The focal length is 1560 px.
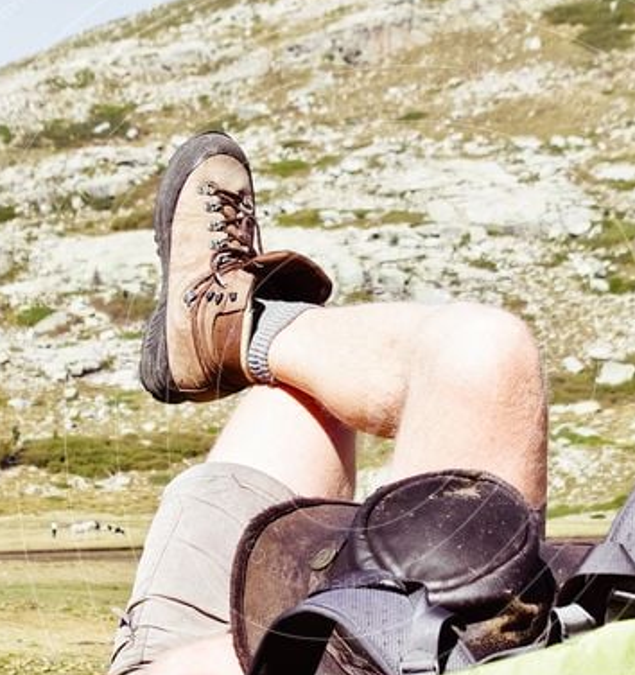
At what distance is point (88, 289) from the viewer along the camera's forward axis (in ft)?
169

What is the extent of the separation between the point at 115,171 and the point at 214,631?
3819cm

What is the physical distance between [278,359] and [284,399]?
0.53 feet

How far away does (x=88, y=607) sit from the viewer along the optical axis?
23.2m

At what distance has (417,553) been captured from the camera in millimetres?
3824

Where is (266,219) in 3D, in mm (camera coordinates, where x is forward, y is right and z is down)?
(36460, -1169, -2694)

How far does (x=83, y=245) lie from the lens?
159ft

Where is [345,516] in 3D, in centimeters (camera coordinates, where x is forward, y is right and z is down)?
(429, 8, 49)

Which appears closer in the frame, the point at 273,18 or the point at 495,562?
the point at 495,562

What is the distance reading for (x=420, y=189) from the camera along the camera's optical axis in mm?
51916

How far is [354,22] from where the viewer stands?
141 ft

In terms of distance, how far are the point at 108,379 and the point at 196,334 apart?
5473 cm

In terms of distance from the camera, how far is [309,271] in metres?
5.78

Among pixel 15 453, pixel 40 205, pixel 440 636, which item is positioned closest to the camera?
pixel 440 636

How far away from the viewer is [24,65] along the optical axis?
54.0 m

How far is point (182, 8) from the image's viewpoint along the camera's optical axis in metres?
51.3

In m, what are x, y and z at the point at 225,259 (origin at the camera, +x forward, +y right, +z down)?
(5.75, -0.34, -0.28)

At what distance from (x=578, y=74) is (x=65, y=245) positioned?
610 inches

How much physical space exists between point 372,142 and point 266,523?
5272cm

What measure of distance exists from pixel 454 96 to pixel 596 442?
62.3 ft

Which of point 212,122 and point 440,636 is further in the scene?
point 212,122

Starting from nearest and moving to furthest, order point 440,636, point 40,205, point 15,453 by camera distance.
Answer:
point 440,636, point 40,205, point 15,453

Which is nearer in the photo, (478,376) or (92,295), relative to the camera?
(478,376)
